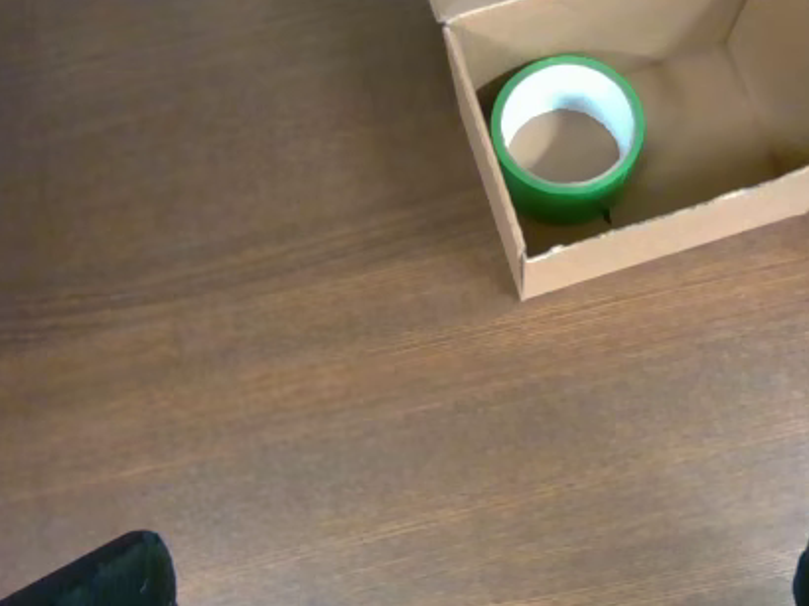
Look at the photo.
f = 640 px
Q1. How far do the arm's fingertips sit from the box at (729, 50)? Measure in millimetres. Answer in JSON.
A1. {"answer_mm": 442}

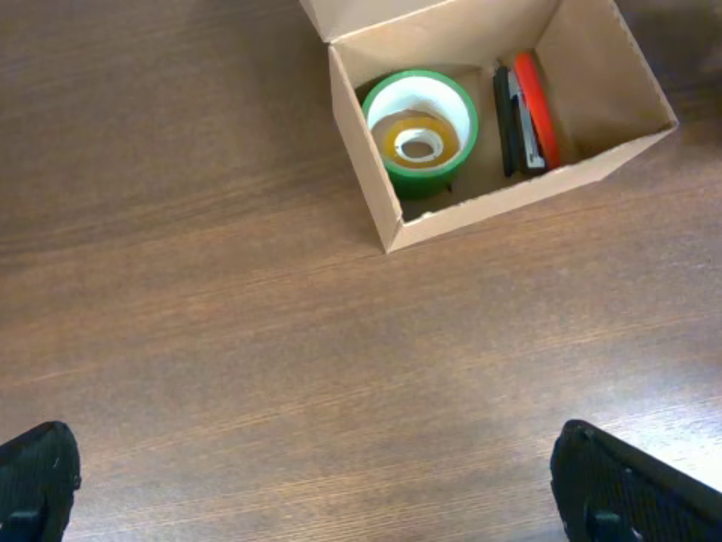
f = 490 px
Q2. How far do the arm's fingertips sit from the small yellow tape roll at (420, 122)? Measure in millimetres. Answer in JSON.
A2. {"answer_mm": 362}

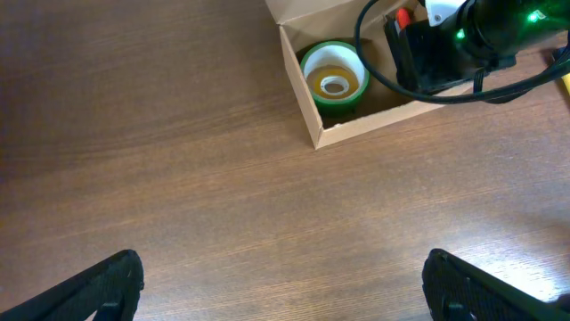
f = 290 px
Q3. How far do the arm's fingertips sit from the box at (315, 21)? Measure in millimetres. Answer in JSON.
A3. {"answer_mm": 354}

